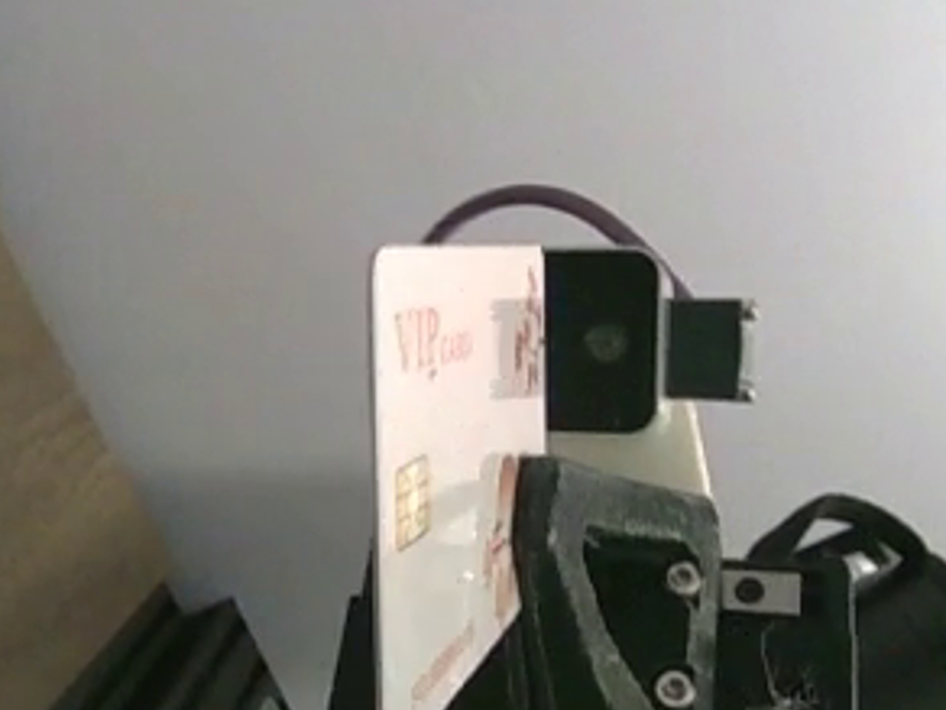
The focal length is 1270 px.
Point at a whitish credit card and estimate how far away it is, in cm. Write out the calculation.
Location: (458, 309)
Edge pixels: (458, 248), (458, 688)
Span in the image = 688 - 248 = 440 px
Real span ≈ 5.3 cm
Distance = focal length * real span / span in the image = 1270 * 5.3 / 440 = 15.3 cm
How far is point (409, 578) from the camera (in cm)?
13.4
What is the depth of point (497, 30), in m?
0.73
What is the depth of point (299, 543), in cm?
78.0
